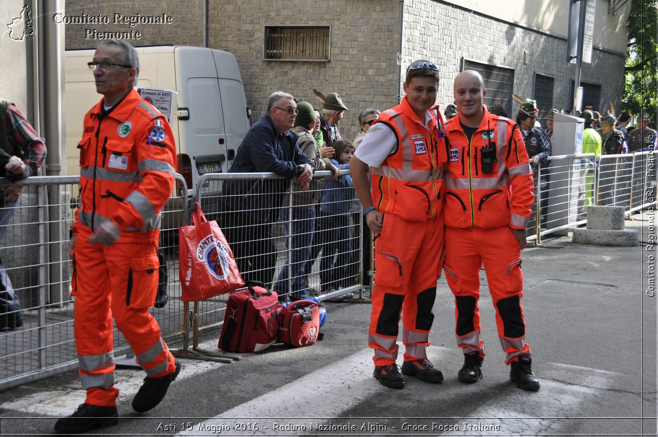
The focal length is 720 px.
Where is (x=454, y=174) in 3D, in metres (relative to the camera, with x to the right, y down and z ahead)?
(0.85, -0.30, 4.86)

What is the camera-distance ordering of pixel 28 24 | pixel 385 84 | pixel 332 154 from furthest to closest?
1. pixel 385 84
2. pixel 332 154
3. pixel 28 24

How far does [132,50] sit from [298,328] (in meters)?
2.55

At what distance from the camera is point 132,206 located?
147 inches

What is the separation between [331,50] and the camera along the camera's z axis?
13664 millimetres

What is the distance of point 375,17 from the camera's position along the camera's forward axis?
43.7 feet

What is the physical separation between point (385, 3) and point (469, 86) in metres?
9.01

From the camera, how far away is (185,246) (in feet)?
16.4

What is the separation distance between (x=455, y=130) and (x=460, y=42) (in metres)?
11.3

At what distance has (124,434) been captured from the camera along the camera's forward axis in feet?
12.8

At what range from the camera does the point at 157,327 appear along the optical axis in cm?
406

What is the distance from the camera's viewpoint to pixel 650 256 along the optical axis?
33.8ft

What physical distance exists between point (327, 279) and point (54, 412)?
3420 mm

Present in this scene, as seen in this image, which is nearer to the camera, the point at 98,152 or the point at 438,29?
the point at 98,152

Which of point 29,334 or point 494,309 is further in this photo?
point 494,309

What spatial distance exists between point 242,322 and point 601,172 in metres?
10.1

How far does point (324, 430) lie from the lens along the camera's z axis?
157 inches

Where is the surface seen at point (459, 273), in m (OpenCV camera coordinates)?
(0.88, 0.37, 4.87)

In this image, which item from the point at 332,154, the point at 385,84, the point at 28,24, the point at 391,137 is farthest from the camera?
the point at 385,84

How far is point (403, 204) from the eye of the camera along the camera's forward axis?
4648 millimetres

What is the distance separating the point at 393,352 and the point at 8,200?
8.86 ft

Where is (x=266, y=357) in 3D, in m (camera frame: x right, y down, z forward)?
(-0.47, 1.04, 5.41)

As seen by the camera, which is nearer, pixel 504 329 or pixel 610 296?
pixel 504 329
